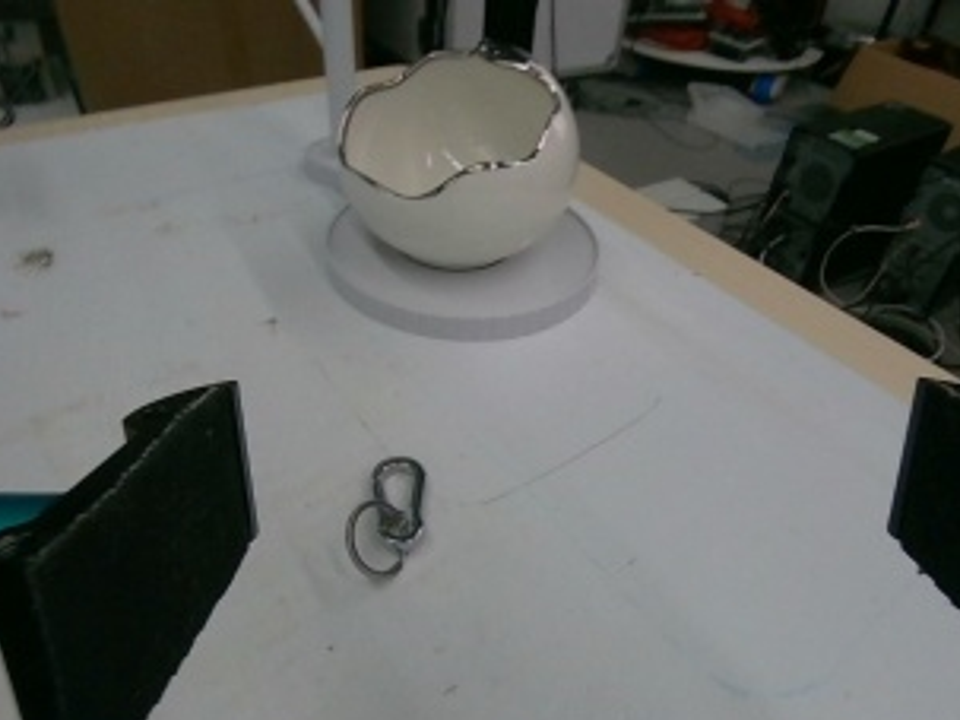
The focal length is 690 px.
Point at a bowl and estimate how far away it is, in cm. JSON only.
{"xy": [457, 134], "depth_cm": 42.6}
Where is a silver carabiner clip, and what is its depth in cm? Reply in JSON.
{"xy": [397, 467], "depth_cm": 30.4}
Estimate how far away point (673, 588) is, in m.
0.269
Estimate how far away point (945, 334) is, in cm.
152.9
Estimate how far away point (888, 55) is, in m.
2.283
